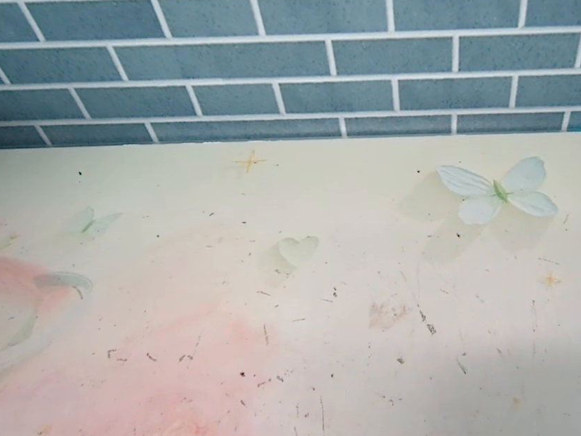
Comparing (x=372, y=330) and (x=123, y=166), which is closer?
(x=372, y=330)

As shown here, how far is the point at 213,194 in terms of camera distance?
1.610 feet

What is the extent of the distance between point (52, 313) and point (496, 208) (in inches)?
14.35

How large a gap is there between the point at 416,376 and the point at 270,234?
0.598 ft

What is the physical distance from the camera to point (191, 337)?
0.375m

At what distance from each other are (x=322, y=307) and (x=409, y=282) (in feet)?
0.226

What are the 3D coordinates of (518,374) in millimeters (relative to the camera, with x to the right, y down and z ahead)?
(150, 98, 284)

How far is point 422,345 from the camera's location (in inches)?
12.53

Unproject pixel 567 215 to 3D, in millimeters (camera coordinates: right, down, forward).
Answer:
(240, -3, 369)

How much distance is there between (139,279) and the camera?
1.415 ft

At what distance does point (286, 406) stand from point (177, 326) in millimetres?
112

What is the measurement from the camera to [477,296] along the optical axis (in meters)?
0.335

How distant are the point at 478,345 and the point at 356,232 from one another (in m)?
0.146

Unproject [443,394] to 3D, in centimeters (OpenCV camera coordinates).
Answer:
(9.9, 10.8, 29.0)

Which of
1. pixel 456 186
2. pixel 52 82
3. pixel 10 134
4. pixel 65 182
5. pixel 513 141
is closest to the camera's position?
pixel 456 186

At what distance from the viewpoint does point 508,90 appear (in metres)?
0.470

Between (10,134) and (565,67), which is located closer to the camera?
(565,67)

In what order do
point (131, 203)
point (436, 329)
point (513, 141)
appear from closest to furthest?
point (436, 329)
point (513, 141)
point (131, 203)

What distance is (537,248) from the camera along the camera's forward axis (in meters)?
0.351

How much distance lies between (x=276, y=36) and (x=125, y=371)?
0.312 metres

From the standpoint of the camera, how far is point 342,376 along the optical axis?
0.319 m

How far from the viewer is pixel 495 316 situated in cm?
31.9

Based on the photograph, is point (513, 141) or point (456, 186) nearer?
point (456, 186)
